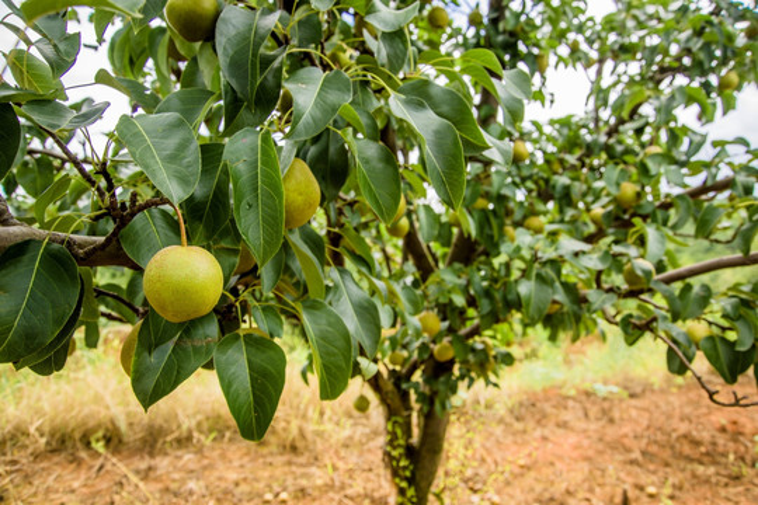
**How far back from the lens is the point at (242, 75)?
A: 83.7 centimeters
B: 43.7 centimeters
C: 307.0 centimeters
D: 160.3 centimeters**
B: 43.7 centimeters

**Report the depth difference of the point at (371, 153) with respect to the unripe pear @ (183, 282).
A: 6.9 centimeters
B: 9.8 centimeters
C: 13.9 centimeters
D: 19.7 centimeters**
A: 6.9 centimeters

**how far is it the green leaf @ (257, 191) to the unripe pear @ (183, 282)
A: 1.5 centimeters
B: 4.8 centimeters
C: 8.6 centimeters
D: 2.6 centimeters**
C: 8.6 centimeters

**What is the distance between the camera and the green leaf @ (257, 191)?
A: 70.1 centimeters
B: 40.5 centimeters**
B: 40.5 centimeters

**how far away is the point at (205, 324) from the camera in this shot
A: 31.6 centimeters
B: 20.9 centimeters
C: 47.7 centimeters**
C: 47.7 centimeters

